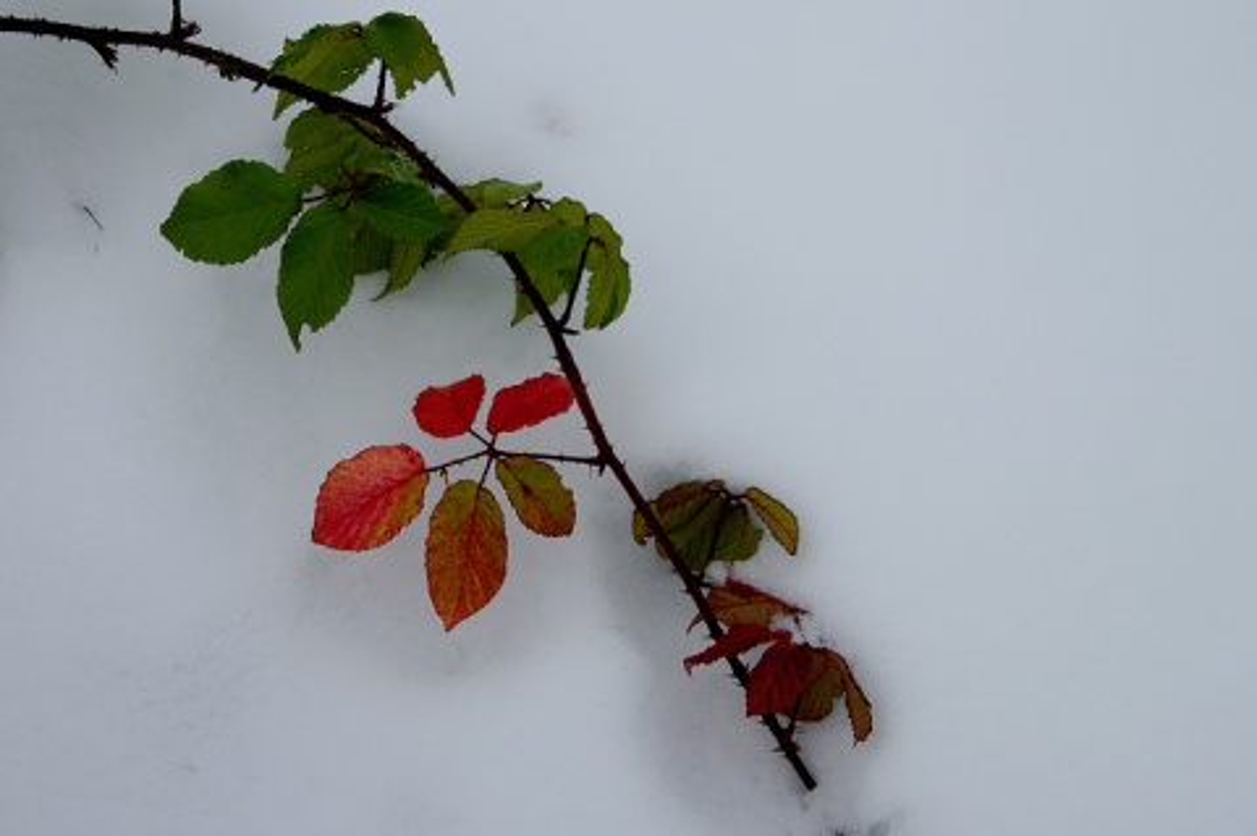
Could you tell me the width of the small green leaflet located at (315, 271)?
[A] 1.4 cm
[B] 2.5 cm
[B] 2.5 cm
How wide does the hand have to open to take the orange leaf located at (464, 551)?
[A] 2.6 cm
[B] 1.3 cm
[A] 2.6 cm
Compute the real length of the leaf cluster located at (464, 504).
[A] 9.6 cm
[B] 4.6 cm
[A] 9.6 cm
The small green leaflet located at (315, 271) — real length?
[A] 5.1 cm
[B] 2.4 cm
[A] 5.1 cm
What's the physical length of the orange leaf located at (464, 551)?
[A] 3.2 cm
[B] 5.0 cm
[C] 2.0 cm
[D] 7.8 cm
[B] 5.0 cm
